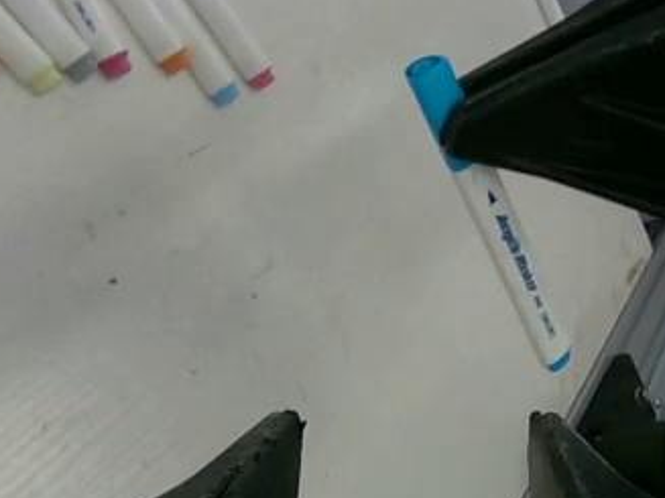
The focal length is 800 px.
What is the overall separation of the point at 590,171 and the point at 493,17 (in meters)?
0.375

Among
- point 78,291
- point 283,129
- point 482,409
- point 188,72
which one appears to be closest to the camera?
point 78,291

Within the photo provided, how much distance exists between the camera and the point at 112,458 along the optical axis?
11.75 inches

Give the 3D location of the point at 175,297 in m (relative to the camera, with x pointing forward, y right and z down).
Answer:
(0.331, -0.061, 0.020)

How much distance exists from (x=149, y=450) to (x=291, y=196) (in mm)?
136

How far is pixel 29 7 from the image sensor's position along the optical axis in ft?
0.996

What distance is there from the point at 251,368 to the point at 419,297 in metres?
0.124

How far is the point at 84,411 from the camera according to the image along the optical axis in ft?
0.968

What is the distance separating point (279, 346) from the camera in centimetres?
36.3

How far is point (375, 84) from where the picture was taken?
44.7 cm

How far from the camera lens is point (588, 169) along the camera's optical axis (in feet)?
0.688

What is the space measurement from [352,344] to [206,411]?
91 mm

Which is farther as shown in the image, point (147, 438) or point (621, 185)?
point (147, 438)

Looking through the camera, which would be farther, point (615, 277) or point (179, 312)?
point (615, 277)

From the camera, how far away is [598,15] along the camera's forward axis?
0.200m

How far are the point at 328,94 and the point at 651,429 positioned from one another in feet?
0.964

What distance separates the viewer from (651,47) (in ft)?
0.611

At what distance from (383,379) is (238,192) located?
120 mm

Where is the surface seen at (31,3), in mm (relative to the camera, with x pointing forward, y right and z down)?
(303, -104, -86)

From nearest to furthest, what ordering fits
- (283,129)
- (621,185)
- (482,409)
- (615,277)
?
(621,185), (283,129), (482,409), (615,277)

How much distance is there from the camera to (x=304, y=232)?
0.387 m

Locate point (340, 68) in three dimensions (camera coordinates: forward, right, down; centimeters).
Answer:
(42.8, 0.5, -9.5)

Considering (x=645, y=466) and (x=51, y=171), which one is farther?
(x=645, y=466)
